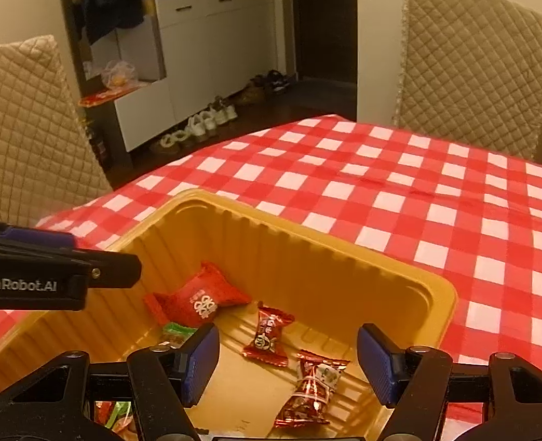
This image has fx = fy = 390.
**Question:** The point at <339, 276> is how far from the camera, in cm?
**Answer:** Depth: 23.6 centimetres.

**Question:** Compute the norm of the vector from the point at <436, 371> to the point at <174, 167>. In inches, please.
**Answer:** Close to 17.5 inches.

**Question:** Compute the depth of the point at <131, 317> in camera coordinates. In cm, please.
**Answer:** Its depth is about 26.2 centimetres.

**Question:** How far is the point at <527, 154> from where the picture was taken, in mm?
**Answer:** About 884 millimetres.

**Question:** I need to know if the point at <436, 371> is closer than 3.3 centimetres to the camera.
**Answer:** No

